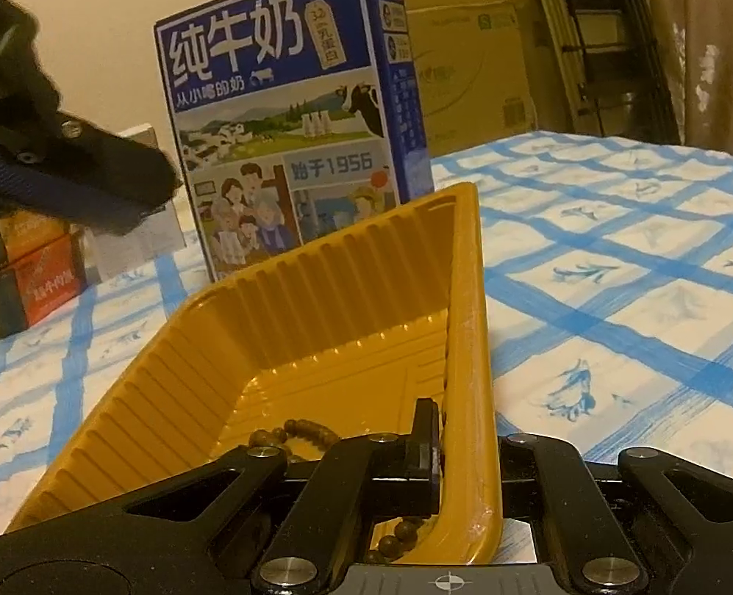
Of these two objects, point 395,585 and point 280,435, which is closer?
point 395,585

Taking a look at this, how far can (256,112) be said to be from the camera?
450 millimetres

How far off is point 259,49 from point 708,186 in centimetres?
49.9

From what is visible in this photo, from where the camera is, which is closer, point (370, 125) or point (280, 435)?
point (280, 435)

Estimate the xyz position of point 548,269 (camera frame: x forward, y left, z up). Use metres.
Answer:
(0.426, -0.146, 0.023)

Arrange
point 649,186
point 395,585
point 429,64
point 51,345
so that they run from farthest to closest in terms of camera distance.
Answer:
point 429,64, point 649,186, point 51,345, point 395,585

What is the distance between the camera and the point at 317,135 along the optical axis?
17.38 inches

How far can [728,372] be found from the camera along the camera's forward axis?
0.246m

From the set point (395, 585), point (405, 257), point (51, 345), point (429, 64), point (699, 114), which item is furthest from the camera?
point (699, 114)

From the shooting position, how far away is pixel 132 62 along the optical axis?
1.132 m

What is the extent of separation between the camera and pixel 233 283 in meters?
0.324

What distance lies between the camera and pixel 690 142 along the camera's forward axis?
4.878 feet

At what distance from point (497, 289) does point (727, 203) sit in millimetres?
291

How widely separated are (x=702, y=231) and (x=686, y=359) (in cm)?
21.7

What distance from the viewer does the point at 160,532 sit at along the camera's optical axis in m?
0.063

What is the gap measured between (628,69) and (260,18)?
147.9 cm

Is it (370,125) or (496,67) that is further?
(496,67)

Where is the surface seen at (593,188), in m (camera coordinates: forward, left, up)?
(0.607, -0.269, 0.131)

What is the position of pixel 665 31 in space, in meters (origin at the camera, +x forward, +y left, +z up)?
(1.414, -0.929, 0.857)

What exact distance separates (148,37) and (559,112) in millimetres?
1108

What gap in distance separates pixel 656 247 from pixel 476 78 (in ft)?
2.021

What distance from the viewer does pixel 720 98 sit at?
1324mm

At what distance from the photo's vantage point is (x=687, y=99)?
1431 mm
